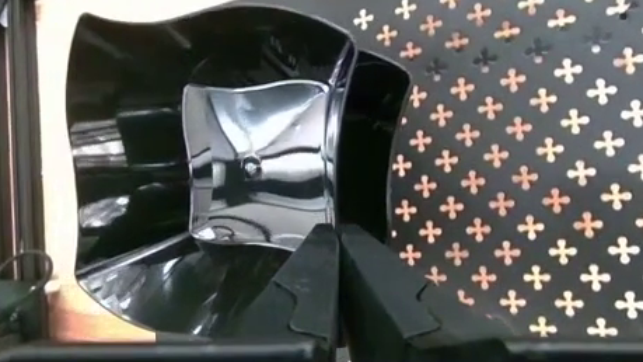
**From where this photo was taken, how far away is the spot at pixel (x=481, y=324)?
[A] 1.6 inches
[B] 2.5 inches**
B

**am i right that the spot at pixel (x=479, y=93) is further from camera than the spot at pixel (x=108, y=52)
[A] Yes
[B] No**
A

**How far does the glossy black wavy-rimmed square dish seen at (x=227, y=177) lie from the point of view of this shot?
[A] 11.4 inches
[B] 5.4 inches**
B

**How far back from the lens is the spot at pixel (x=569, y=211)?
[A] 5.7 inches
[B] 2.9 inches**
A

